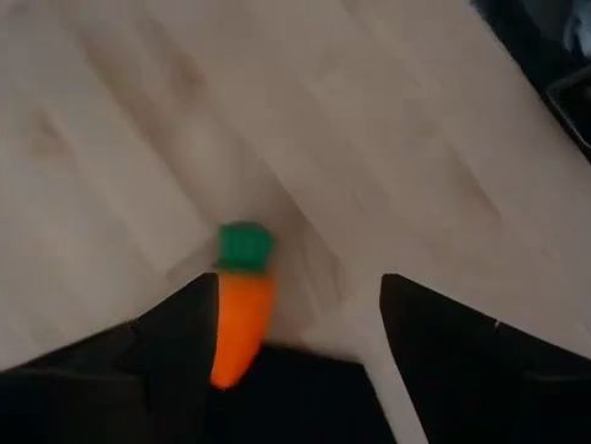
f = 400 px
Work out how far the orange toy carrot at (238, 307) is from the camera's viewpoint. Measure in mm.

205 mm

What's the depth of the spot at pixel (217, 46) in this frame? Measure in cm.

23.4 cm

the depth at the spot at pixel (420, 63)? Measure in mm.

236 mm

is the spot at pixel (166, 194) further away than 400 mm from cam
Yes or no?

no

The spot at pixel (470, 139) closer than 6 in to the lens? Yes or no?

no

